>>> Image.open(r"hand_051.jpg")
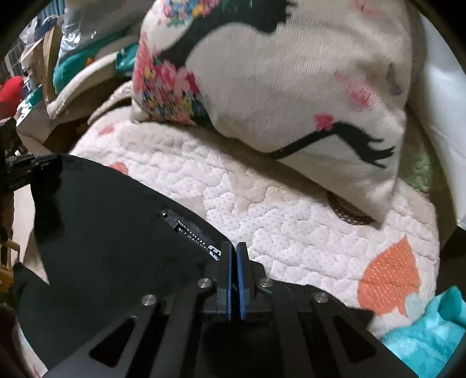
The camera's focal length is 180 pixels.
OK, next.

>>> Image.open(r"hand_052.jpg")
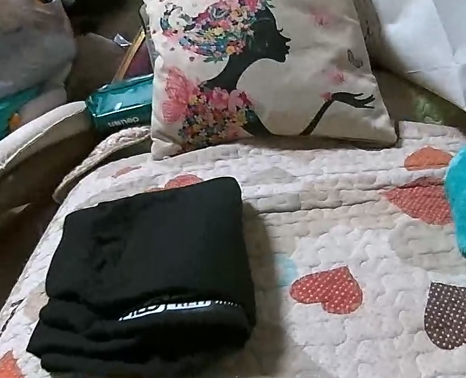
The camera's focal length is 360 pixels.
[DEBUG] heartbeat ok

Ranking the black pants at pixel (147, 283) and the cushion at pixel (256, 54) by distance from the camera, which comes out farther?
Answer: Farther: the cushion
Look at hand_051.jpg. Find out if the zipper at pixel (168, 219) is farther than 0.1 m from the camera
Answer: yep
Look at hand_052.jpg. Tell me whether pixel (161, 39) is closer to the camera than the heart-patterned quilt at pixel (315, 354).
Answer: nope
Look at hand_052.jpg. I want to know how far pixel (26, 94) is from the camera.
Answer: It's roughly 0.737 m from the lens.
